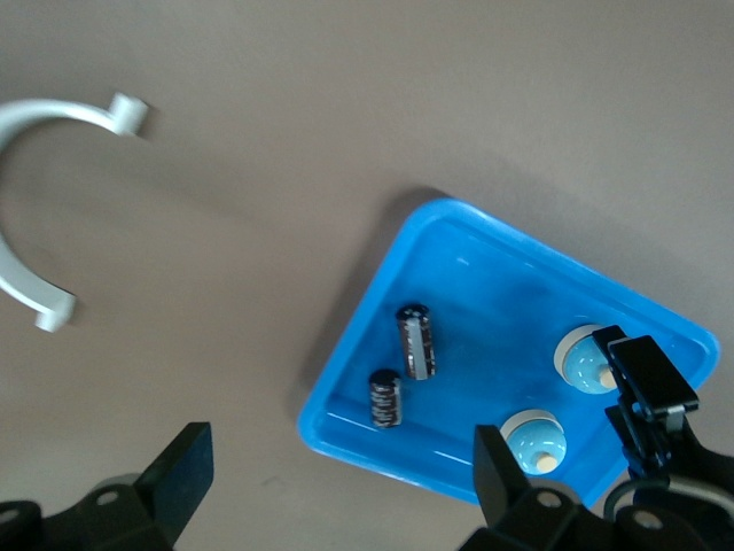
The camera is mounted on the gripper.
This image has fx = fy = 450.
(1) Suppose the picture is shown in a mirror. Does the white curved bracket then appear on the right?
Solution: yes
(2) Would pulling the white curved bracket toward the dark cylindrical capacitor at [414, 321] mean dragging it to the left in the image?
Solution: no
